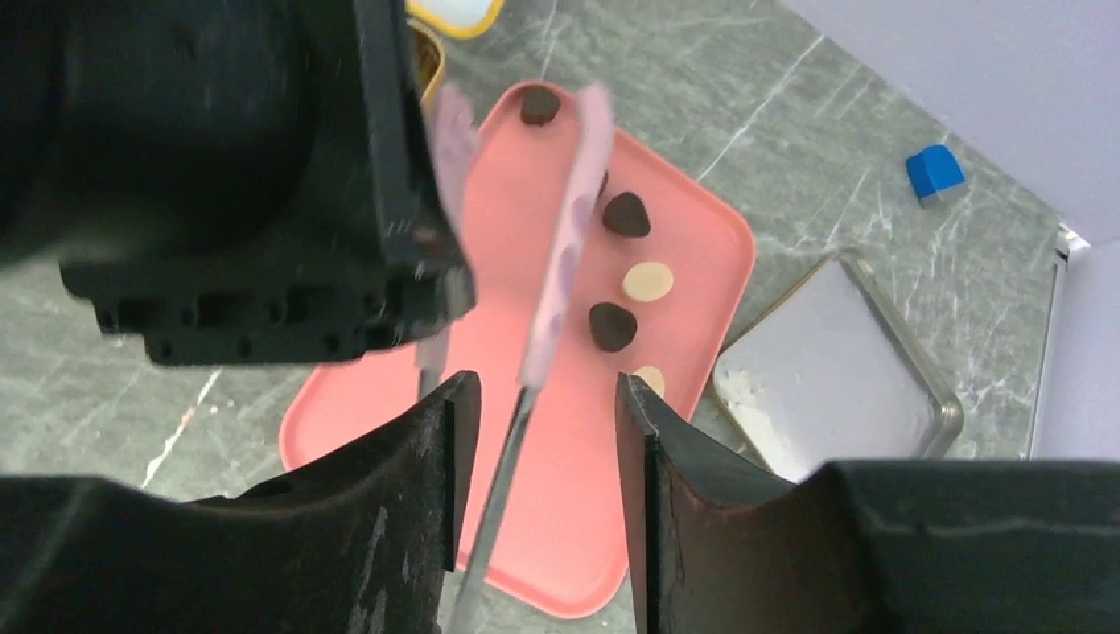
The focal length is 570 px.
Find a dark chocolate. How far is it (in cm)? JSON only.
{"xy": [612, 320], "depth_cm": 37.8}
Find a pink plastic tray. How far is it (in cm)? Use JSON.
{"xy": [558, 567], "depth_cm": 35.2}
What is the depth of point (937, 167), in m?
0.513
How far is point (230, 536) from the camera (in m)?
0.044
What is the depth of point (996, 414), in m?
0.507
